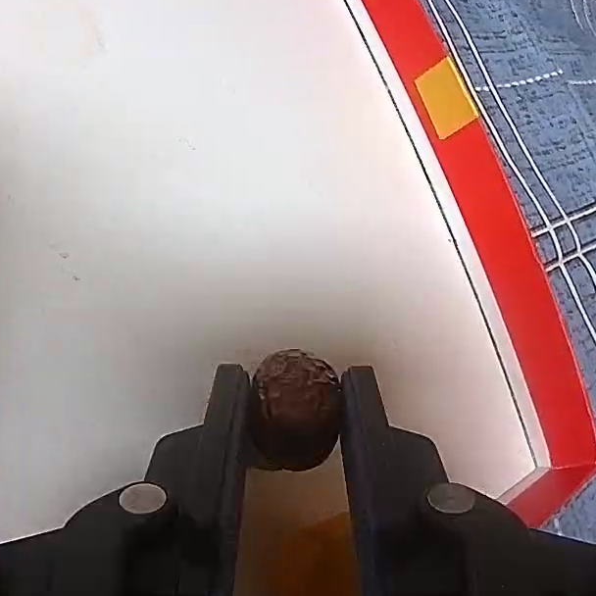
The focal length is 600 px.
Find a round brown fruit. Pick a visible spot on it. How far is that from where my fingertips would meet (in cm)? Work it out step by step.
Where the fingertips would meet: pixel (295, 409), depth ≈ 12.9 cm
Round brown fruit: pixel (295, 427), depth ≈ 10.7 cm
Ahead = object depth − fingertip depth = 10.7 − 12.9 = -2.2 cm
Right of the fingertips ≈ 0.0 cm
Down from the fingertips ≈ -0.3 cm
Distance = √(ahead² + right² + down²) = √((-2.2)² + 0.0² + (-0.3)²) = 2.2 cm
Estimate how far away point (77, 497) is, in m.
0.122
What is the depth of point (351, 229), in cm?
18.4
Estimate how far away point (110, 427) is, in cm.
13.1
